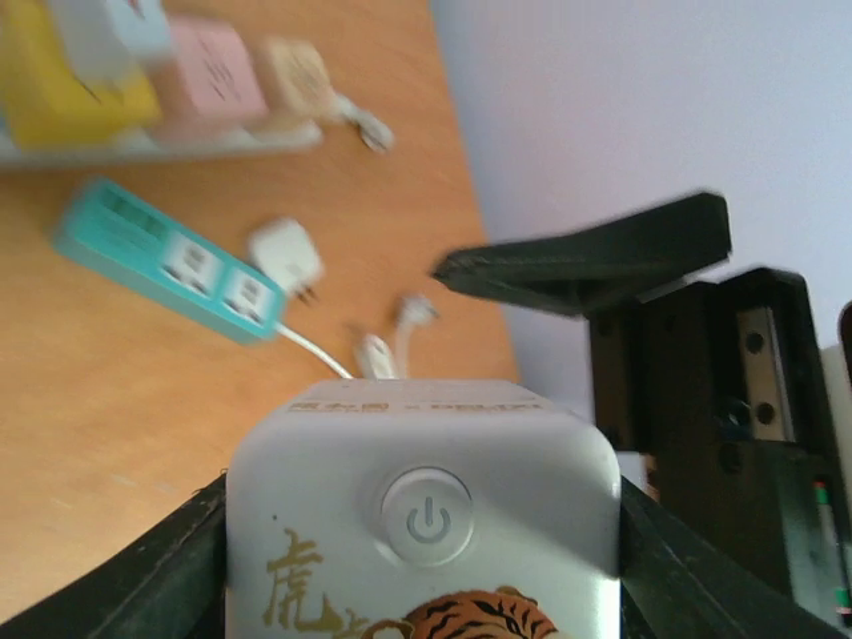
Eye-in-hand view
Tell me whether the block at (111, 36) or the pink cube at (208, 89) is closer to the end effector's fingertips.
1: the pink cube
2: the block
Answer: 2: the block
My fingers vs the yellow cube at (51, 109): how far apart, left to right?
1: right: 195mm
2: left: 195mm
Answer: 2: left: 195mm
End effector frame, image vertical: up or down toward the yellow cube at (51, 109)?
1: down
2: up
Answer: 2: up
